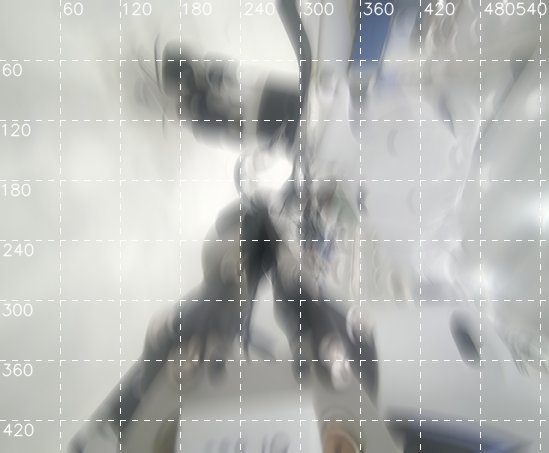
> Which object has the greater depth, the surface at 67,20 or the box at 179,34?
the box at 179,34
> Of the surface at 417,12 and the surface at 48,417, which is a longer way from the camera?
the surface at 417,12
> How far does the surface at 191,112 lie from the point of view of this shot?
186 mm
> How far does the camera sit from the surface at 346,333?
70 mm
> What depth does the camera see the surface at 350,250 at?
5632 mm
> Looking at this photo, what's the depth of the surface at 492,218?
4166 mm
